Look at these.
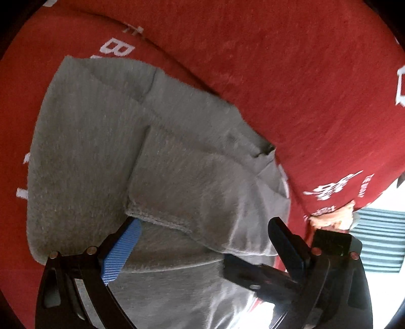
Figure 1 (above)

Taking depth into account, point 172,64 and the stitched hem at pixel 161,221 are eighteen centimetres apart.
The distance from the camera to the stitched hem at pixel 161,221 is fourteen centimetres.
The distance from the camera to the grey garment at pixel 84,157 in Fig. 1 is nine centimetres.
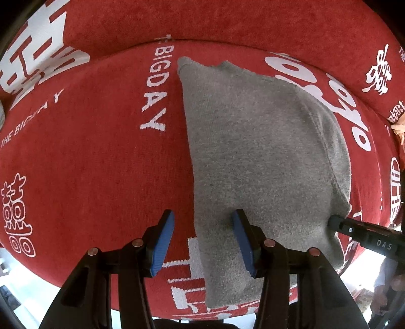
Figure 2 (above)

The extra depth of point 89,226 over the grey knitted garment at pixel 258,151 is three centimetres.
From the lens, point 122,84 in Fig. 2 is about twenty centimetres away.
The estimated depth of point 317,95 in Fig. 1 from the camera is sixteen centimetres.
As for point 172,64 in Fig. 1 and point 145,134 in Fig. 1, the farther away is point 172,64 in Fig. 1.
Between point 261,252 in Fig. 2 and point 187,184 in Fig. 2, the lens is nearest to point 261,252 in Fig. 2.
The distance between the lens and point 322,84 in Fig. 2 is twenty-five centimetres.
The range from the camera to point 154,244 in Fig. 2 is eight centimetres.
